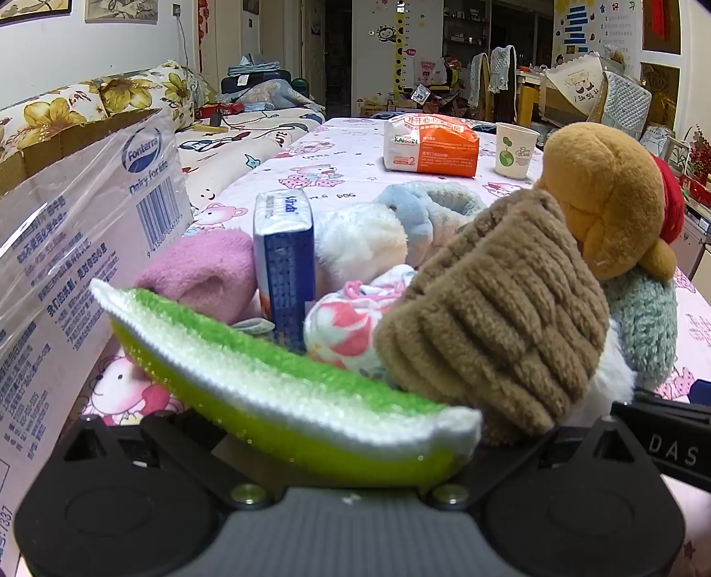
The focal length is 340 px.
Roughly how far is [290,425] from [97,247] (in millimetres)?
149

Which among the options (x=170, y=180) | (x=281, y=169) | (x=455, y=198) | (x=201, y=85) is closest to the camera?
(x=170, y=180)

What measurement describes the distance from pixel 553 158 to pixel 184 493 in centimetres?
18.7

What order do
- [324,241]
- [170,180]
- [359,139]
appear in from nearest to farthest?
[324,241] < [170,180] < [359,139]

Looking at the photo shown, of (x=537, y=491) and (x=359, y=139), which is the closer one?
(x=537, y=491)

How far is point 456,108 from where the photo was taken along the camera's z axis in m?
3.483

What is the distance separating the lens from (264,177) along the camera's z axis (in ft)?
1.342

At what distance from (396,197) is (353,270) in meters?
0.068

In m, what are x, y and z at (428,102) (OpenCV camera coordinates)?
(0.824, -2.110, 3.425)

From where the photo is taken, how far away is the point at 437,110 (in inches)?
136.29

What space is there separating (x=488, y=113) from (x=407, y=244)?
2453 millimetres

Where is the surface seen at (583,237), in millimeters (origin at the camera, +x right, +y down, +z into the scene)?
(105, -26, 133)

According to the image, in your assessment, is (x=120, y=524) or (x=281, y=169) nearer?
(x=120, y=524)

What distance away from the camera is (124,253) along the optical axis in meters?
0.162

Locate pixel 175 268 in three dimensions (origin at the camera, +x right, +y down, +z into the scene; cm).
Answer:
(-7.5, -0.9, 13.1)

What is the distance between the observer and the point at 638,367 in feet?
0.381

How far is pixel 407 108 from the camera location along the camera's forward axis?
3.514 metres

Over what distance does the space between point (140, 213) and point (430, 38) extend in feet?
13.585

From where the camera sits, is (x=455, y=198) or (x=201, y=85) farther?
(x=201, y=85)

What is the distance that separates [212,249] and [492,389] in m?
0.125

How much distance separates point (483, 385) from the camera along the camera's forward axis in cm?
7.3

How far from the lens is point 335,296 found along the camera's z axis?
145 millimetres

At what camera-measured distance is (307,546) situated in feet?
0.142
